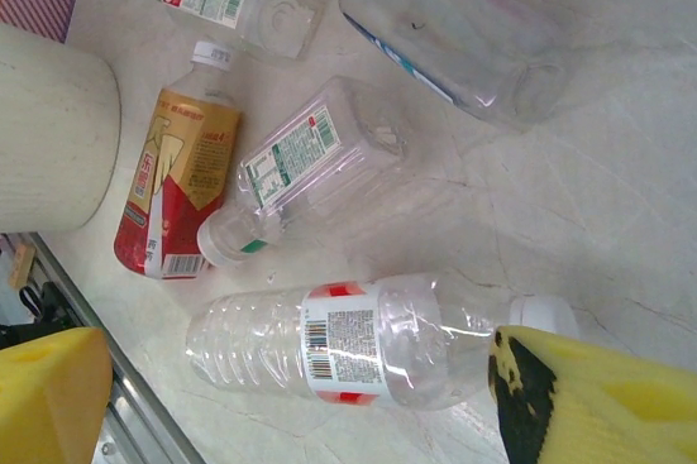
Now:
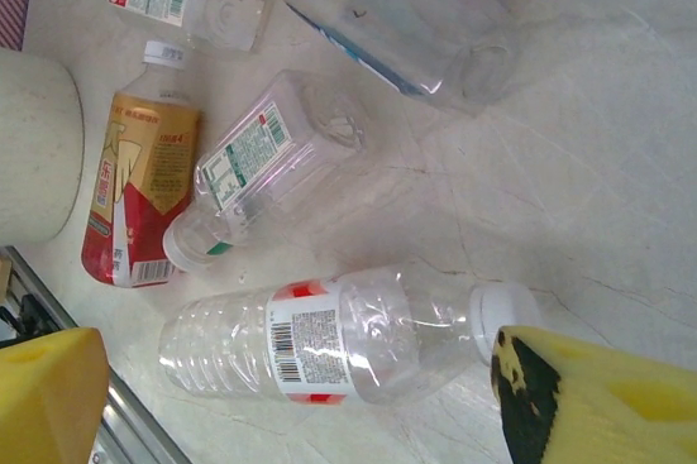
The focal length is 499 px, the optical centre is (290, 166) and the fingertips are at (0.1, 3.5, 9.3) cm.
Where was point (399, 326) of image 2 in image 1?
[436, 331]
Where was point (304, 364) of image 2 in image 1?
[337, 362]
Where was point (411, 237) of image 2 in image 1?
[447, 247]
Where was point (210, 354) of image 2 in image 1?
[240, 348]
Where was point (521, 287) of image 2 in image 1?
[563, 304]
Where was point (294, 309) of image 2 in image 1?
[330, 307]
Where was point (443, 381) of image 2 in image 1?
[472, 391]
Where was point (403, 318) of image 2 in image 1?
[436, 325]
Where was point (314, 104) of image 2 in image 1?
[362, 111]
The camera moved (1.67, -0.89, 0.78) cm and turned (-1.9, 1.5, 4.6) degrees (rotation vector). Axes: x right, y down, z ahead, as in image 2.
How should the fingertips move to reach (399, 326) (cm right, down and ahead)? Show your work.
Same point in image 1: (436, 331)
Lens distortion: small
Corrected for the turn = (436, 331) rotated by (1.9, -1.5, -4.6) degrees = (432, 300)
Disparity in x = 432 - 399 = 33 px
Pixels from centre = 432 - 290 = 142 px
Depth = (focal length · move right - pixels from centre · move ahead) / disparity = (499 · 1.67 - 142 · 0.78) / 33 = (833.33 - 110.76) / 33 = 722.57 / 33 = 21.9 cm
Right of the camera = (x - centre x) · depth / focal length = (399 - 290) · 21.9 / 499 = 4.8 cm
Down from the camera = (y - centre y) · depth / focal length = (326 - 166) · 21.9 / 499 = 7.0 cm
Offset = (right, down, depth) - fingertips = (4.8, 7.0, 21.9) - (0.1, 3.5, 9.3) = (4.7, 3.5, 12.6) cm
Between the fingers? no
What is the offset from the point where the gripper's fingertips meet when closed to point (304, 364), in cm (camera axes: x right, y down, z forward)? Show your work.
Same point in image 1: (337, 362)
Lens distortion: small
Corrected for the turn = (337, 362) rotated by (1.9, -1.5, -4.6) degrees = (338, 339)
Disparity in x = 338 - 304 = 34 px
Pixels from centre = 338 - 290 = 48 px
Depth = (focal length · move right - pixels from centre · move ahead) / disparity = (499 · 1.67 - 48 · 0.78) / 34 = (833.33 - 37.44) / 34 = 795.89 / 34 = 23.4 cm
Right of the camera = (x - centre x) · depth / focal length = (304 - 290) · 23.4 / 499 = 0.7 cm
Down from the camera = (y - centre y) · depth / focal length = (364 - 166) · 23.4 / 499 = 9.3 cm
Offset = (right, down, depth) - fingertips = (0.7, 9.3, 23.4) - (0.1, 3.5, 9.3) = (0.6, 5.8, 14.1) cm
Between the fingers? no
